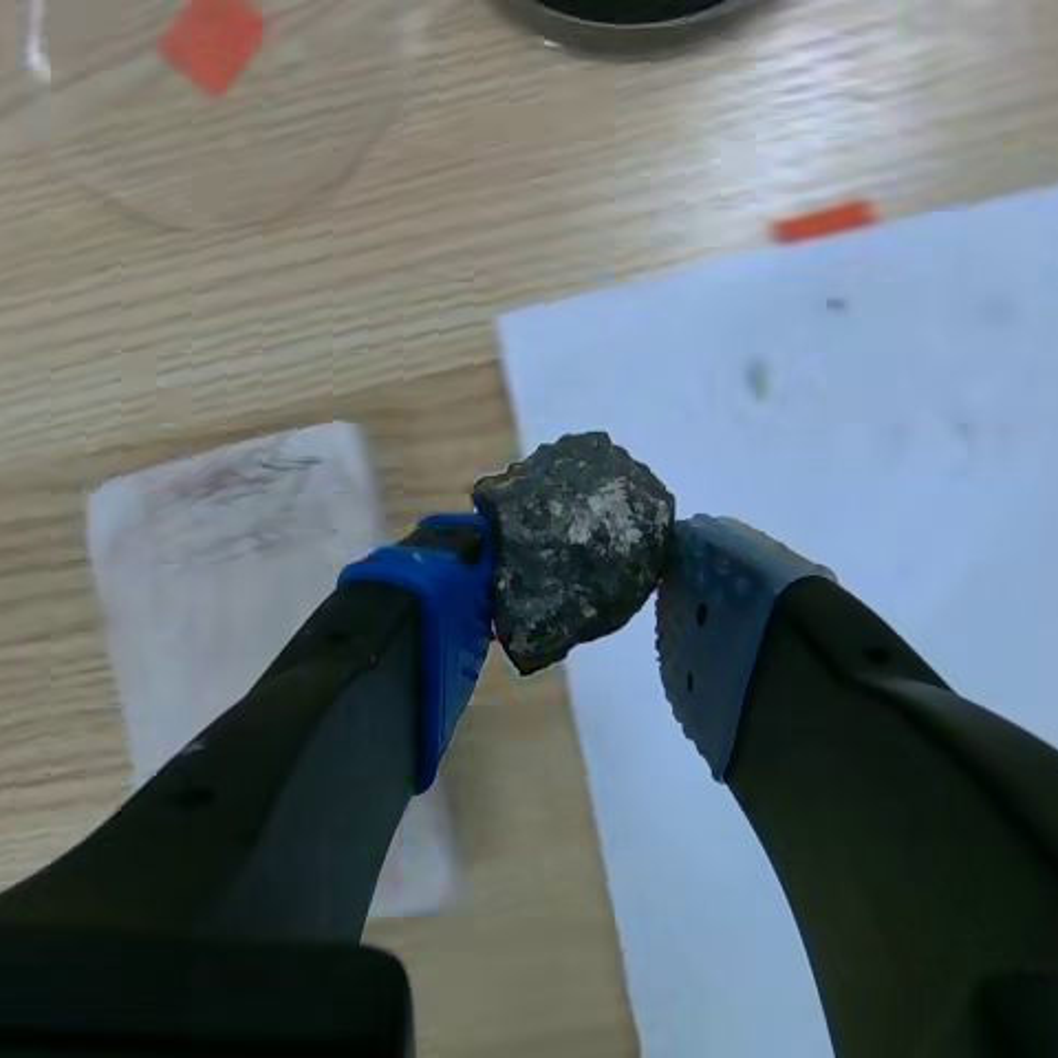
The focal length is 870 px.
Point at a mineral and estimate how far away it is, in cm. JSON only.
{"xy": [578, 541], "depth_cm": 11.5}
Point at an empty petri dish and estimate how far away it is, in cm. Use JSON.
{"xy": [221, 113], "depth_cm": 19.1}
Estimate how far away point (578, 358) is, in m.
0.180
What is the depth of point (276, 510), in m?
0.169
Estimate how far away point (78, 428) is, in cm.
19.3
